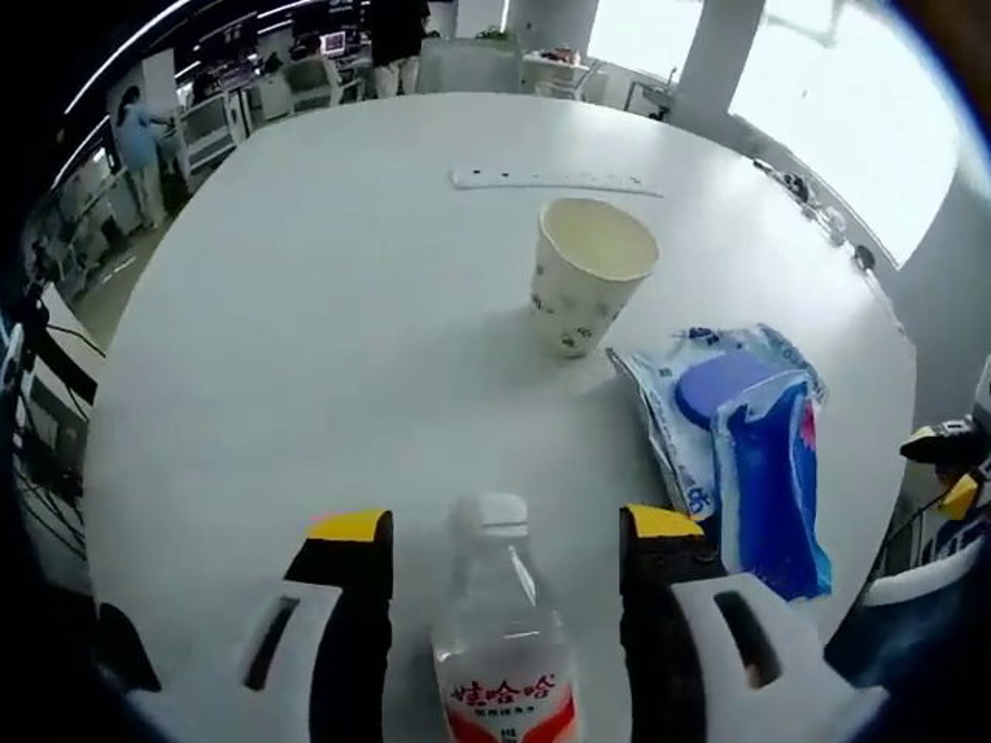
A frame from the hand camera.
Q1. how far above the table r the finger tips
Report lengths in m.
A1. 0.037

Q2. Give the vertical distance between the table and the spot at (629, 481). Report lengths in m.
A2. 0.000

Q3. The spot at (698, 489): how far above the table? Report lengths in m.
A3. 0.034

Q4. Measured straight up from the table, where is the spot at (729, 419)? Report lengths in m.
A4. 0.052

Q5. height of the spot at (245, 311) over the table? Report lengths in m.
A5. 0.000

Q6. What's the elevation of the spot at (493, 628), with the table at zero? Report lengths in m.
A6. 0.051

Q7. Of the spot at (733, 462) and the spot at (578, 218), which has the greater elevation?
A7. spot at (578, 218)

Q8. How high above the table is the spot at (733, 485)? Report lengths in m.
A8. 0.044

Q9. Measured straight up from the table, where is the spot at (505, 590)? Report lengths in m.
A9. 0.048

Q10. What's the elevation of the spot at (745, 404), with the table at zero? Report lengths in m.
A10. 0.059

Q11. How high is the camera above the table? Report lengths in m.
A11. 0.169

